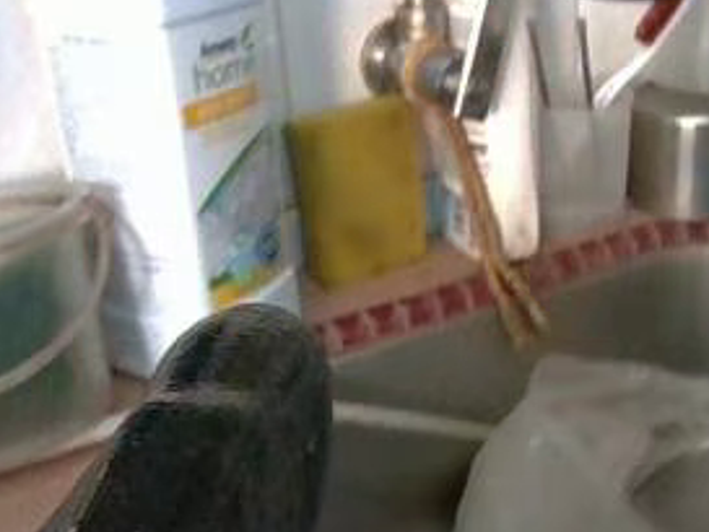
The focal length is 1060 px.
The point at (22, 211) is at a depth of 453mm.
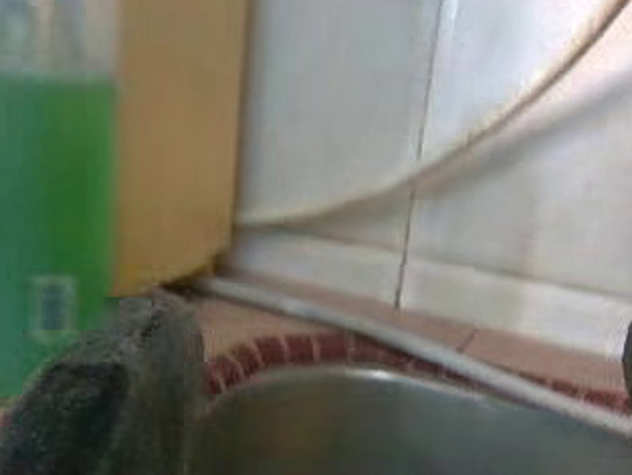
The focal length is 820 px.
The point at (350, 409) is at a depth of 439mm.
